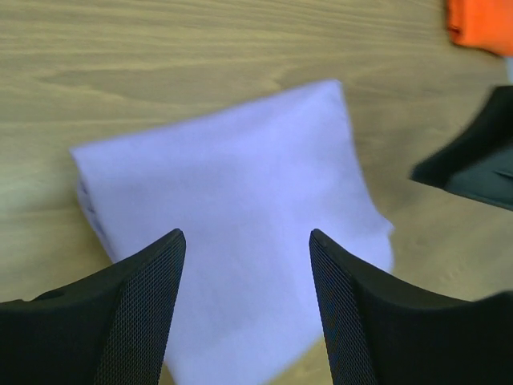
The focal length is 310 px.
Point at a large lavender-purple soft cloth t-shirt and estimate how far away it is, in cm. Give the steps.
Position in the image: (250, 176)
Endpoints: (201, 117), (289, 365)
Size in the image = sqrt((289 - 201)^2 + (365 - 117)^2) = 263 px
True size: about 22.7 cm
Distance = focal length * true size / size in the image = 310 * 22.7 / 263 = 26.8 cm
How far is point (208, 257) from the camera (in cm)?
25.5
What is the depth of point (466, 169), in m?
0.246
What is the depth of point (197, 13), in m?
0.262
